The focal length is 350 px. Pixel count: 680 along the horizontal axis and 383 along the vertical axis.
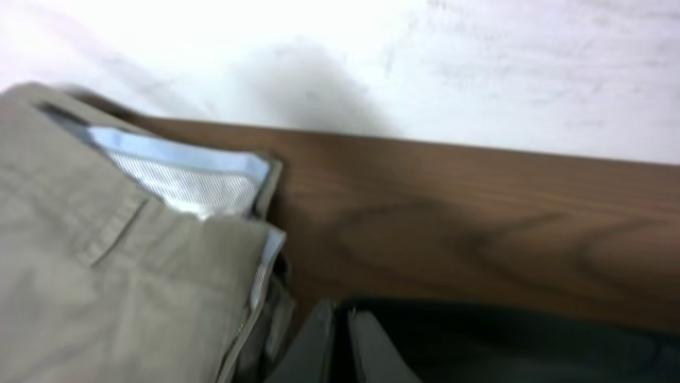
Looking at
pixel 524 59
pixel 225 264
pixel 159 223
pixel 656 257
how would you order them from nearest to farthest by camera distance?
pixel 225 264 < pixel 159 223 < pixel 524 59 < pixel 656 257

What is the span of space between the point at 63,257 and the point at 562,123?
37.7 cm

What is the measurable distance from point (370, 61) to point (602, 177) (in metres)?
0.250

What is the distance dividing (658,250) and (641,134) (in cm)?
10.1

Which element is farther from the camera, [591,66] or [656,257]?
[656,257]

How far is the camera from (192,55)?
0.258 metres

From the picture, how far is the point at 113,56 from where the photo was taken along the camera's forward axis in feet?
0.864

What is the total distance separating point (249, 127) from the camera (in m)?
0.321

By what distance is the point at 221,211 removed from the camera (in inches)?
8.38

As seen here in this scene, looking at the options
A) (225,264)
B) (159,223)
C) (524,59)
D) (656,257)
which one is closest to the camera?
(225,264)

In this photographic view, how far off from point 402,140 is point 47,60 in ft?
0.984

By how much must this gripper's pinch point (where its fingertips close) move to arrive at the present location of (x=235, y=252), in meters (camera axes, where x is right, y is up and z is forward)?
(-0.056, 0.002, 0.087)

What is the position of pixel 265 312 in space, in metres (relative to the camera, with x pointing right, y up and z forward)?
(-0.041, -0.063, 0.181)

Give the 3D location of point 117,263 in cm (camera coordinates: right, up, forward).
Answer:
(-13.1, -4.2, 19.9)

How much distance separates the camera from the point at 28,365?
0.170 meters

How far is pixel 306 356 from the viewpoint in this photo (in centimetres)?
6.1

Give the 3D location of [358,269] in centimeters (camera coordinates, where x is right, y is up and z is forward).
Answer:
(1.2, -5.8, 26.0)

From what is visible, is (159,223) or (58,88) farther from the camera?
(58,88)

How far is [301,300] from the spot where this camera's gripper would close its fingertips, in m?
0.159

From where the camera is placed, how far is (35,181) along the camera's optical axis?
210mm

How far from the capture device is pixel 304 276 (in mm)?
254

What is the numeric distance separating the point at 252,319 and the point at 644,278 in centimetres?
30.5

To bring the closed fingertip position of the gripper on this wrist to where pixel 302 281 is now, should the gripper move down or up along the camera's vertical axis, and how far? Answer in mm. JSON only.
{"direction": "down", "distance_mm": 32}

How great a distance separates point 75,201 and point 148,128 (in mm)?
122

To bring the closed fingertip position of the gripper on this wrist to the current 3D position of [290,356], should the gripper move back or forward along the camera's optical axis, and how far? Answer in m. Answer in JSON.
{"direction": "back", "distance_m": 0.033}

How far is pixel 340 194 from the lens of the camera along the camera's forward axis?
0.292m

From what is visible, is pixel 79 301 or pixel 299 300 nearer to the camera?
pixel 79 301
